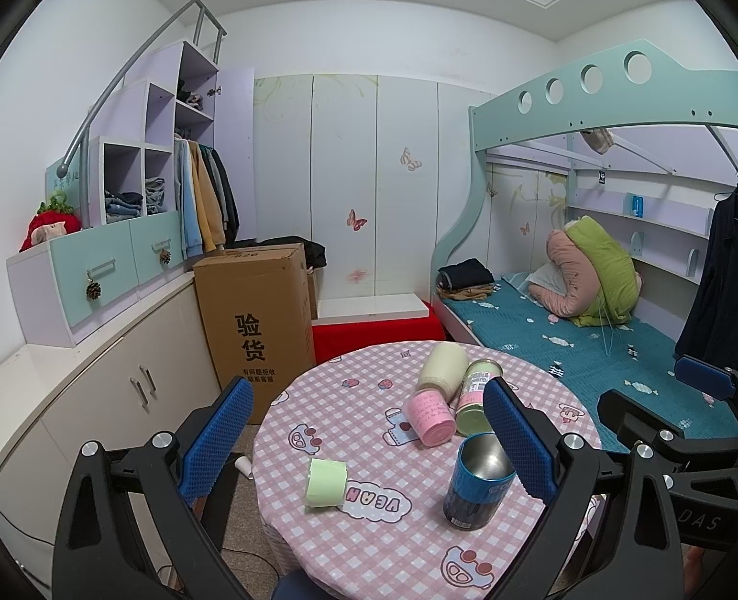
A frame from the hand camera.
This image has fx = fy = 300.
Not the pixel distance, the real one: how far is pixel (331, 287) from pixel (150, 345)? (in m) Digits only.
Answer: 1.230
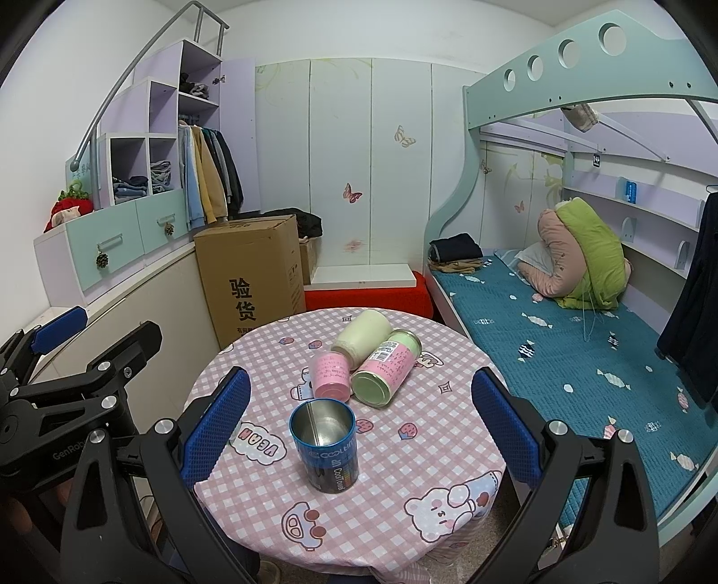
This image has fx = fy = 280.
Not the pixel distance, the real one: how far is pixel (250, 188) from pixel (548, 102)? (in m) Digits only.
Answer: 1.686
